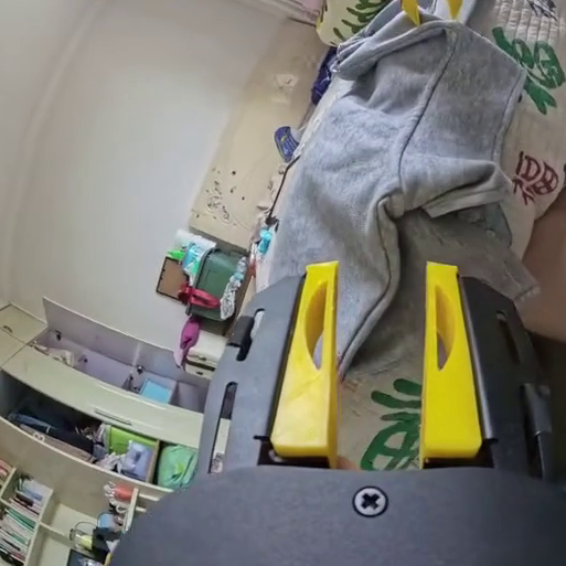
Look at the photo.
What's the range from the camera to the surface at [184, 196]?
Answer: 361.3 cm
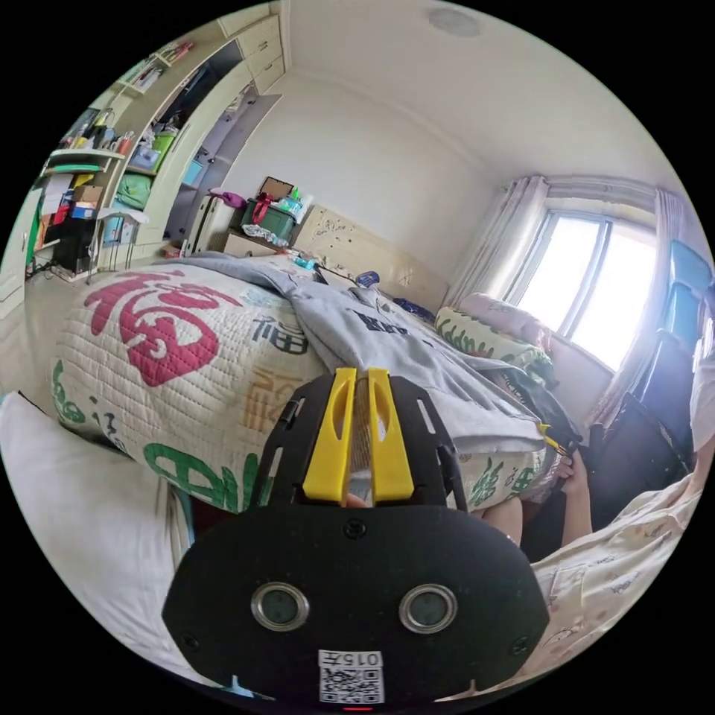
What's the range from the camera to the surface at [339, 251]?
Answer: 300.2 cm
